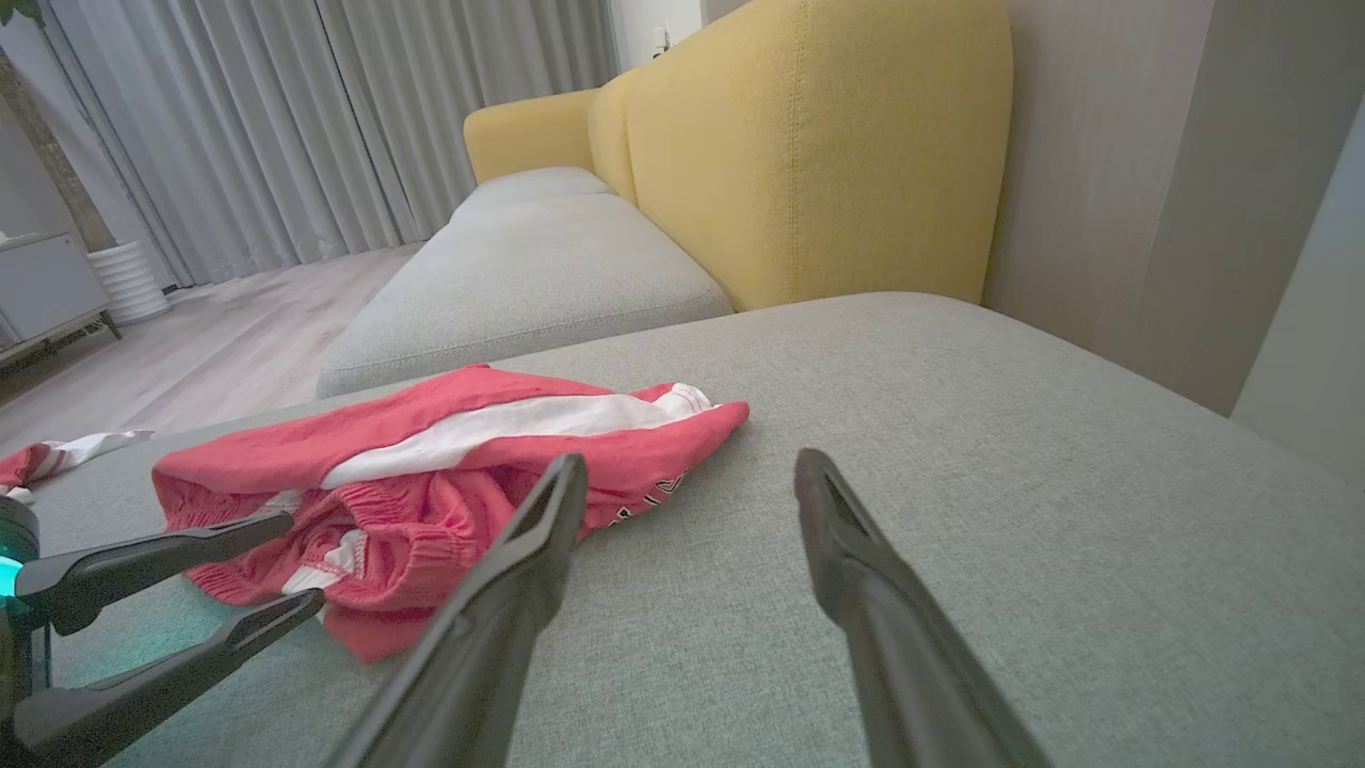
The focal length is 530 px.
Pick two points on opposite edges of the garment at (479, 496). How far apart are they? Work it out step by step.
Actual size ≈ 27.6 cm
Edge pixels: (191, 578), (739, 423)
Size in pixels = √((739 - 191)² + (578 - 423)²) = 569 px
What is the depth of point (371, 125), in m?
3.01
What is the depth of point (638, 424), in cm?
28.4
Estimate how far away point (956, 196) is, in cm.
63.1
